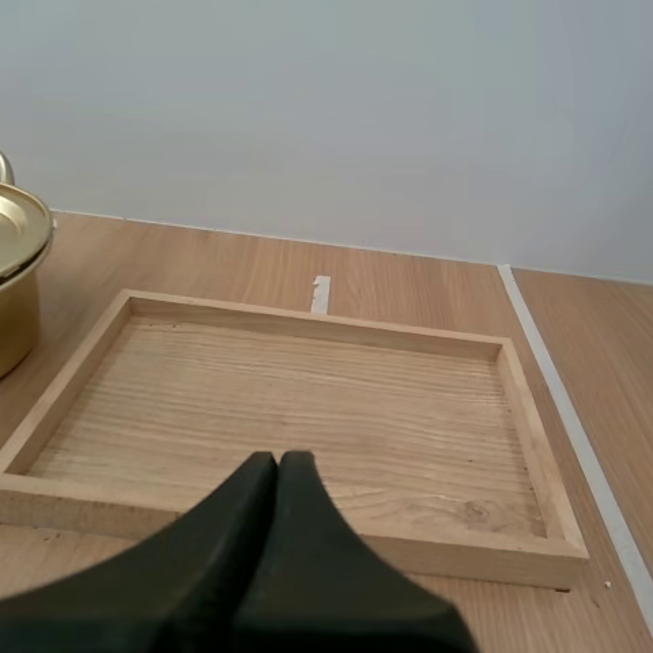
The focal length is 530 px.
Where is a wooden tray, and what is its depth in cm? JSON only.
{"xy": [416, 421], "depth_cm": 30.1}
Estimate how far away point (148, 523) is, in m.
0.226
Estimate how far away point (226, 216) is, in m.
0.476
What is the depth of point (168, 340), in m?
0.333
